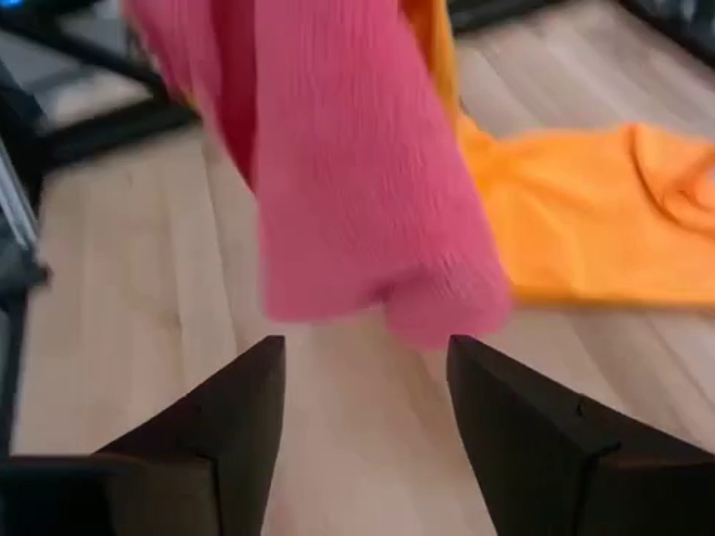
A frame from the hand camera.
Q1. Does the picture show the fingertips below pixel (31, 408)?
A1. No

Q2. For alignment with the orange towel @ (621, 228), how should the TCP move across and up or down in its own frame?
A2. Right 22.7 centimeters, down 5.0 centimeters

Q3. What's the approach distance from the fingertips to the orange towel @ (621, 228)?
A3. 28.3 centimeters

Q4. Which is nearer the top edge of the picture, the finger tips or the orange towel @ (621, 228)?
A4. The orange towel @ (621, 228)

